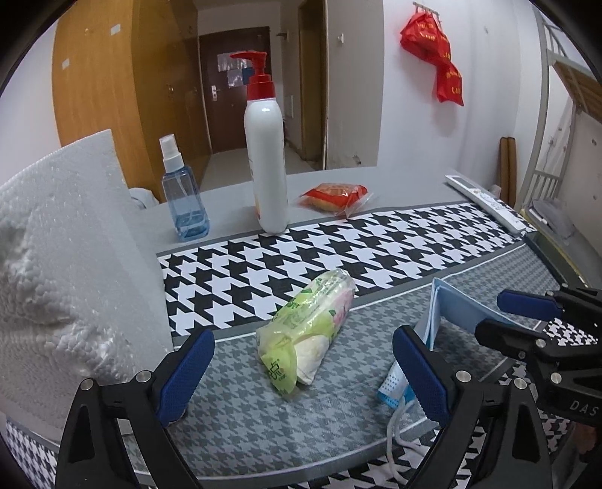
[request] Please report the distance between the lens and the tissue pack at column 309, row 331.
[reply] 13.3 cm.
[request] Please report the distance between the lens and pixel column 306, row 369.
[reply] 12.8 cm.
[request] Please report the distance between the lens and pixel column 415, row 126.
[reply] 109.2 cm.
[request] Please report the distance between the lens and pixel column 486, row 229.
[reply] 26.9 cm.
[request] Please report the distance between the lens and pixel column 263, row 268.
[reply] 22.3 cm.
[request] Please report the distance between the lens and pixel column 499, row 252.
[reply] 23.0 cm.
